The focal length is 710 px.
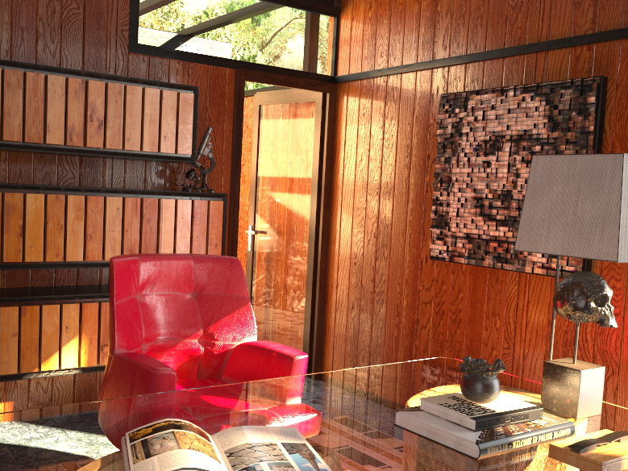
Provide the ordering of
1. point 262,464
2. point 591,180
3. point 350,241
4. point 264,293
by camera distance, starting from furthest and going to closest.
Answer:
point 264,293
point 350,241
point 591,180
point 262,464

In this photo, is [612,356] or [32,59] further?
[32,59]

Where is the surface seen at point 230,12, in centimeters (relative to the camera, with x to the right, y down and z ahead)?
(-48, -128, 411)

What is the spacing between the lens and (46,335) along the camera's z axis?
3.27 m

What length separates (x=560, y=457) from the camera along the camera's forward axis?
168cm

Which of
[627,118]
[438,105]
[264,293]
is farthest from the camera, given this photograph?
[264,293]

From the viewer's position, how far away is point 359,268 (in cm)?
439

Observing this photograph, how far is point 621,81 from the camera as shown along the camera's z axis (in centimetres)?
306

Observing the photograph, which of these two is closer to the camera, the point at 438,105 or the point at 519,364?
the point at 519,364

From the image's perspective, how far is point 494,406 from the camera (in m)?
1.85

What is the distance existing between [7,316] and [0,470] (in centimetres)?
191

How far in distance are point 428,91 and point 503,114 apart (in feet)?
1.96

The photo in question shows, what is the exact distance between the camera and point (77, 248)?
3.33 metres

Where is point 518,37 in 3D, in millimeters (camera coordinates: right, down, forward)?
(972, -941, 3473)

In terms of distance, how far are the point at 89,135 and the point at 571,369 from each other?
2356mm

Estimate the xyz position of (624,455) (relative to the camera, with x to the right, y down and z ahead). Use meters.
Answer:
(0.71, 0.50, 1.65)

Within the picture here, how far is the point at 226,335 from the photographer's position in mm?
2811

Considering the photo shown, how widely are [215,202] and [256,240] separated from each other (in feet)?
4.29

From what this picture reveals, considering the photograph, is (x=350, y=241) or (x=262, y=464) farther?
(x=350, y=241)

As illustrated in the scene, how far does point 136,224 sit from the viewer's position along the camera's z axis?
138 inches

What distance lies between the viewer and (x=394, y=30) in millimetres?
4156

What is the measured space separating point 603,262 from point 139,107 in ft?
7.35

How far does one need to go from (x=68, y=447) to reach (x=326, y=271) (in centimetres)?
315
